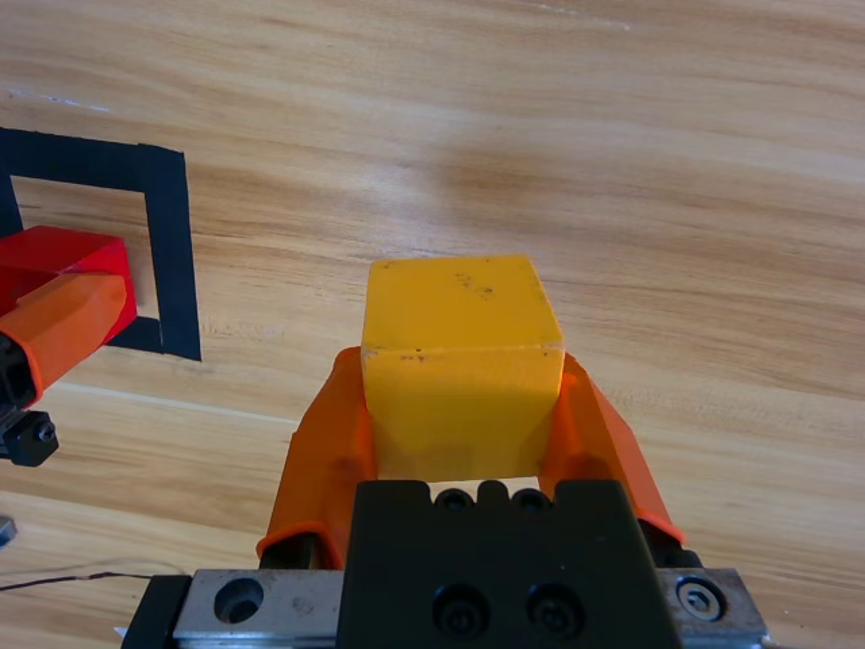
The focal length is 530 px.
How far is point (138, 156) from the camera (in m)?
0.222
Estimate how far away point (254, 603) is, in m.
0.079
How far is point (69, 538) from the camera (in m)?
0.341
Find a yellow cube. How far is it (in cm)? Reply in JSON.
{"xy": [464, 350], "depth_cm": 11.0}
